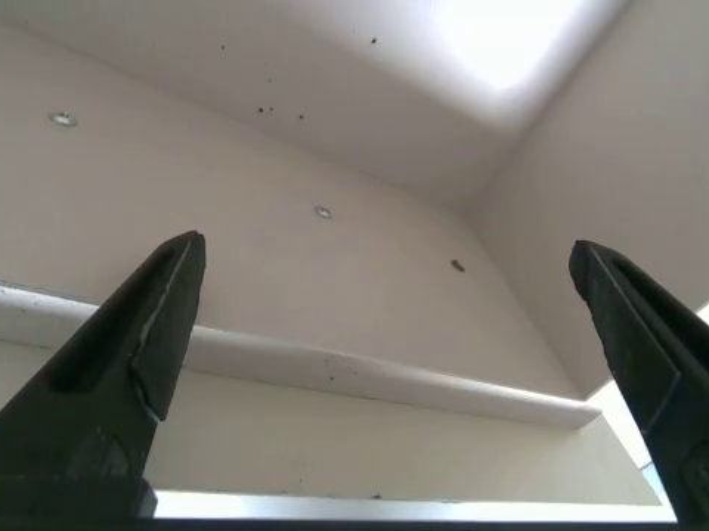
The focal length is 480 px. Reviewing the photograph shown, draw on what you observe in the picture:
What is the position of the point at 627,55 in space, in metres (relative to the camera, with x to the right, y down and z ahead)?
(0.123, -0.095, 0.216)

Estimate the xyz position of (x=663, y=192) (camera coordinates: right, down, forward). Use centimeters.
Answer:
(12.1, -2.8, 18.7)

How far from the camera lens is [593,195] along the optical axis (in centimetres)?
21.2

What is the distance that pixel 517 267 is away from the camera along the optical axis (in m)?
0.23

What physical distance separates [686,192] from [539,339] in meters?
0.08

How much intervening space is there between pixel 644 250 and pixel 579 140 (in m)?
0.07

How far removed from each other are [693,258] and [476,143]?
12.3cm

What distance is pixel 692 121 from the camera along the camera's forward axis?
185mm

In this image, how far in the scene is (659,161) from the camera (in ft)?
0.63

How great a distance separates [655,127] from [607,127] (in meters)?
0.02

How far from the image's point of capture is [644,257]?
18.5 cm

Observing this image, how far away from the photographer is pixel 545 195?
23.3 centimetres

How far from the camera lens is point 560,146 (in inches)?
9.18

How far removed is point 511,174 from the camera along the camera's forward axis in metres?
0.26

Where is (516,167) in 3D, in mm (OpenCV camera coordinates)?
(86, -52, 255)

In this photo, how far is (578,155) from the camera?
22.3 cm
